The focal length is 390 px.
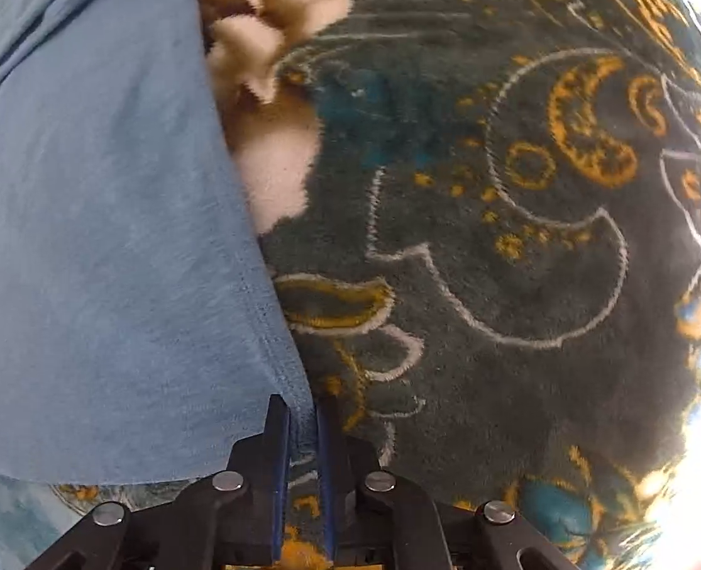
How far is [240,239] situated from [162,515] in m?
0.082

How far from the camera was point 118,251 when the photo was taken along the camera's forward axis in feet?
0.383

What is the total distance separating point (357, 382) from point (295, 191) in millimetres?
65

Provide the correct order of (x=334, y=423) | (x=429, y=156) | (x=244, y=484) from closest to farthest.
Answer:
1. (x=244, y=484)
2. (x=334, y=423)
3. (x=429, y=156)

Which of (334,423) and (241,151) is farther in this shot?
(241,151)

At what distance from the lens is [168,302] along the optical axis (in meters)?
0.111

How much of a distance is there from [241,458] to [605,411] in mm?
117

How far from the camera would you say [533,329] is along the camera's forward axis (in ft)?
0.368

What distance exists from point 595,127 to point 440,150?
2.46 inches

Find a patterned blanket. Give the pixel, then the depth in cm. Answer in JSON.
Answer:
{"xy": [510, 174], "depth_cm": 11.5}

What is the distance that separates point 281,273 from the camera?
124mm

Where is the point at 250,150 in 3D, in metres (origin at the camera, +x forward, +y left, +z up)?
(0.127, 0.034, 0.048)

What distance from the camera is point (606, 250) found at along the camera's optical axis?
109 millimetres

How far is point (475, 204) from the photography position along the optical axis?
0.116m

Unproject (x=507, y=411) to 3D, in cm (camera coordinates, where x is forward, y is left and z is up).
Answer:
(11.2, -5.1, -3.9)

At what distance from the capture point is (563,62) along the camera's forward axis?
0.370ft

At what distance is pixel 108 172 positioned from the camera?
122 mm

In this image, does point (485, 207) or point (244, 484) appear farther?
point (485, 207)
